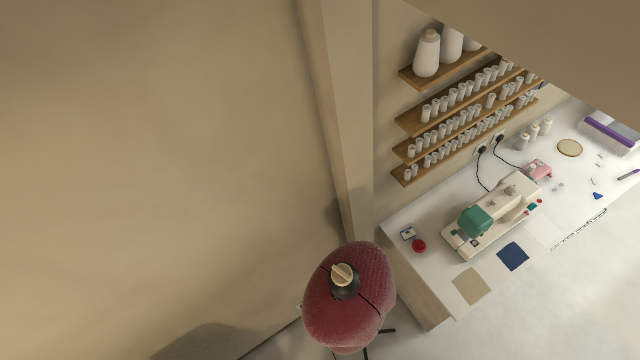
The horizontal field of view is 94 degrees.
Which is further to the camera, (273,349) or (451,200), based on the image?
(273,349)

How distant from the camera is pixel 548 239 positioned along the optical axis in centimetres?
147.9

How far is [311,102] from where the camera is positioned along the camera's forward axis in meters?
0.760

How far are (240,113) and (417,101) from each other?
0.622 metres

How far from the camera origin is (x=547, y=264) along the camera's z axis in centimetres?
213.3

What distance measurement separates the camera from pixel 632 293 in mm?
1966

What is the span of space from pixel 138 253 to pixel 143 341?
0.598m

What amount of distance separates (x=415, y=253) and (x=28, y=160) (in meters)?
1.481

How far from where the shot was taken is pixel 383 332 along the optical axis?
6.608 ft

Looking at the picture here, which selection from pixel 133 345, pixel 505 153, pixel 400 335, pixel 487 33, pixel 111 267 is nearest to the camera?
pixel 487 33

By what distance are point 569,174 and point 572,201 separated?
6.69 inches

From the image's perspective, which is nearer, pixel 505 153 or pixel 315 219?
pixel 315 219

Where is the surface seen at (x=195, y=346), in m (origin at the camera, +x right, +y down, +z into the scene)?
(-0.618, 0.827, 1.500)

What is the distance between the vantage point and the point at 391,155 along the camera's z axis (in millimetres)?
1187

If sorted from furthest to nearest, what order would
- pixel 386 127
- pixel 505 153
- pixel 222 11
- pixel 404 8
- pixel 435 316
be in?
pixel 505 153, pixel 435 316, pixel 386 127, pixel 404 8, pixel 222 11

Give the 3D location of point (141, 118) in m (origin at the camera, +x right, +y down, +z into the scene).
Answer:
(-0.331, -0.114, 0.560)

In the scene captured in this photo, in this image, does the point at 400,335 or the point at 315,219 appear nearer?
the point at 315,219

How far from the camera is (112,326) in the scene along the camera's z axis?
3.243 ft

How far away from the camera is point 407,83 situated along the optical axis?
916mm

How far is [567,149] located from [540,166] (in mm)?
242

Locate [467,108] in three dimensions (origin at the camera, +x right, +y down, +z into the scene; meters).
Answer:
(0.579, -0.281, 1.186)

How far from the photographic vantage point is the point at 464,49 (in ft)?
2.792

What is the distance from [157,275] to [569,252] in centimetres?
259.6
